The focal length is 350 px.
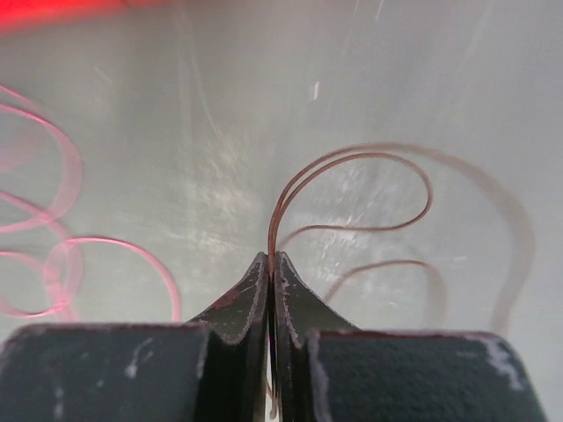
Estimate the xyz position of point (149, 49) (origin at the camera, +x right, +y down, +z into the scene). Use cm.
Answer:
(-7.5, -9.3, 19.4)

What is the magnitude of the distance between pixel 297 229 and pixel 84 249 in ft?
0.458

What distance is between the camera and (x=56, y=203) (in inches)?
8.50

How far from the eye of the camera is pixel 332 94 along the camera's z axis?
0.201 metres

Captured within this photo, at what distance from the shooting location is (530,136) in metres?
0.208

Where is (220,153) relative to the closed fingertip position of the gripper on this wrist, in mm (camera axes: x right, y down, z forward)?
(-33, -57, 60)

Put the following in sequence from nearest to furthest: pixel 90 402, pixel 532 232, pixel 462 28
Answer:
pixel 90 402, pixel 462 28, pixel 532 232

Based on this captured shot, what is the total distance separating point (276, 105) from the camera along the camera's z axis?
202 millimetres

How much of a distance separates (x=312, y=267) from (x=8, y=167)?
20.0cm

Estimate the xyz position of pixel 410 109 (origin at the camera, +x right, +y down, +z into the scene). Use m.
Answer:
(0.076, -0.062, 0.203)

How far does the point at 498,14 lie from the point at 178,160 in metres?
0.202

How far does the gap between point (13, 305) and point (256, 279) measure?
22.0 cm

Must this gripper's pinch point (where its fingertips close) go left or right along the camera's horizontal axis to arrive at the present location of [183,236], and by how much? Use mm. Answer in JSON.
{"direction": "left", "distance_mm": 59}

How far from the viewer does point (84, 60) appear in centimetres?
19.5

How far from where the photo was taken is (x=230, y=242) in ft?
0.731

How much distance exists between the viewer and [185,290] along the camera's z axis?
231 millimetres

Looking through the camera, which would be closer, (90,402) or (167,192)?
(90,402)

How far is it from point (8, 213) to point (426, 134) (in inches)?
10.48

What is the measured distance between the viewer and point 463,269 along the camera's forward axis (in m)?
0.229

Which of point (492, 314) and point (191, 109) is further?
point (492, 314)

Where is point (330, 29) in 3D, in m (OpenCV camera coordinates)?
(0.027, -0.104, 0.193)

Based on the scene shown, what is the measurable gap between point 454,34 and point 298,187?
124 millimetres

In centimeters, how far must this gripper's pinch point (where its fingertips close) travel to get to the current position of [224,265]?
8.6

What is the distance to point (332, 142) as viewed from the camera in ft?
0.682

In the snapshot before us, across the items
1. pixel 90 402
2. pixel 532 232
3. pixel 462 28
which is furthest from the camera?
pixel 532 232

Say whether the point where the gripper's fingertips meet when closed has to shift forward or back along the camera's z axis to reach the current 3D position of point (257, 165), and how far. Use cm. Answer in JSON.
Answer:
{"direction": "forward", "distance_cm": 6.2}
